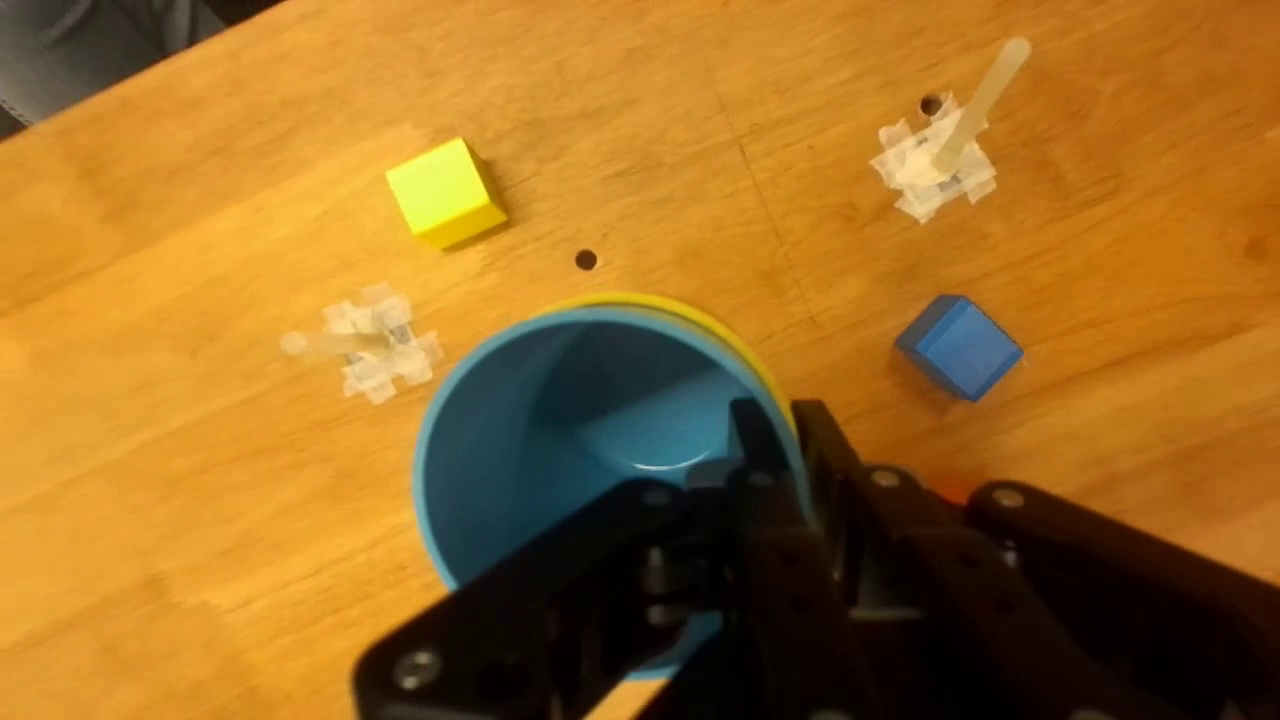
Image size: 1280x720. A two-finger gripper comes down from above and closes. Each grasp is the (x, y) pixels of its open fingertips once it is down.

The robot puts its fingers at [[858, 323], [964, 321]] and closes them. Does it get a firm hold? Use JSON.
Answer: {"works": false, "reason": "finger_hits_object"}

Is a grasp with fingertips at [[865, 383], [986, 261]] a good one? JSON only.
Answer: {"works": true}

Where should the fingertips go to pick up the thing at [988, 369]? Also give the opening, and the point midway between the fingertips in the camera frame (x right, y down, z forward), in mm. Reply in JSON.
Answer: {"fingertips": [[899, 288], [988, 405]], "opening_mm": 64, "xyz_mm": [128, -7, 312]}

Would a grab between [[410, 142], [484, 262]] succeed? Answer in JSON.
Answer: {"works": true}

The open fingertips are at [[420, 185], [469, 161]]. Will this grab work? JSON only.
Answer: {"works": false, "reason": "too_narrow"}

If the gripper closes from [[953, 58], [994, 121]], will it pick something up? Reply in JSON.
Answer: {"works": true}

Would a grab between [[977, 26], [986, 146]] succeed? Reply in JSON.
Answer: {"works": true}

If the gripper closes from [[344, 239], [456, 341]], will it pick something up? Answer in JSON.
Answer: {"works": false, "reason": "misses"}

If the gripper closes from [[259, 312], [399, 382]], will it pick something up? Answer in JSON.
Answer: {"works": true}

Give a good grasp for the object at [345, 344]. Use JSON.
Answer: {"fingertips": [[292, 321], [350, 379]]}

